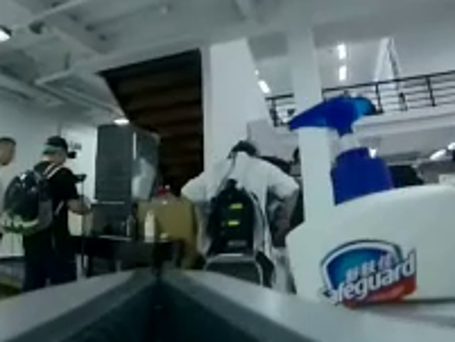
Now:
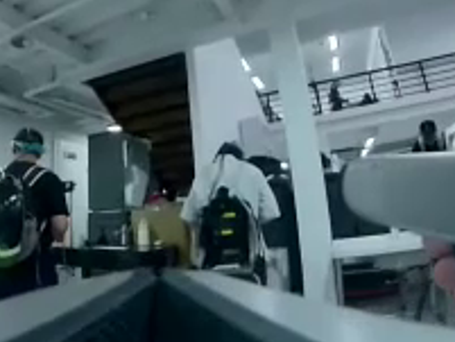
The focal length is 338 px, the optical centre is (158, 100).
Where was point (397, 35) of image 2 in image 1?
[408, 47]
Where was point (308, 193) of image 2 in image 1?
[316, 194]
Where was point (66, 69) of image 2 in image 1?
[81, 58]
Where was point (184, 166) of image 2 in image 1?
[190, 163]
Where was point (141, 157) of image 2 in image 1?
[150, 150]
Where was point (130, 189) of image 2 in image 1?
[137, 181]
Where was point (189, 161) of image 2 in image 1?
[196, 159]
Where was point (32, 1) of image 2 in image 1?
out of view
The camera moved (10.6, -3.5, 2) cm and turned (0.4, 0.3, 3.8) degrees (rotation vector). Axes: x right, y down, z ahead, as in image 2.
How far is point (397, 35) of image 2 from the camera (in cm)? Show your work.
In image 1: (408, 47)
Lens distortion: too large to triangulate
Depth ~ 536.9 cm
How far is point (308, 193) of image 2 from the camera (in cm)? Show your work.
In image 1: (316, 194)
Lens distortion: too large to triangulate
Depth ~ 226.0 cm
